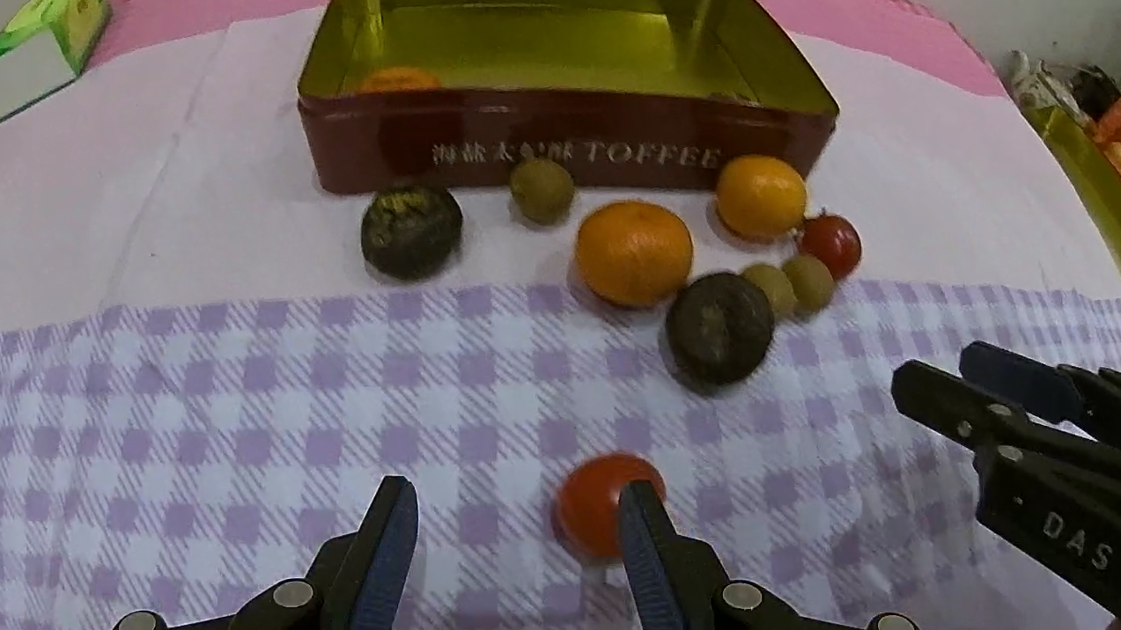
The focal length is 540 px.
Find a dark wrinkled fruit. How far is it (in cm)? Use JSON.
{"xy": [411, 228], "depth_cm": 18.4}
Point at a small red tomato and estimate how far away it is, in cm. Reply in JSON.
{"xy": [587, 501], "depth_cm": 14.0}
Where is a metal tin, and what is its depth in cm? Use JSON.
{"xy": [641, 69], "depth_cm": 27.5}
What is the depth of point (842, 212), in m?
0.231
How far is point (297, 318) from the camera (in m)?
0.189
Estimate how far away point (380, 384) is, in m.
0.177
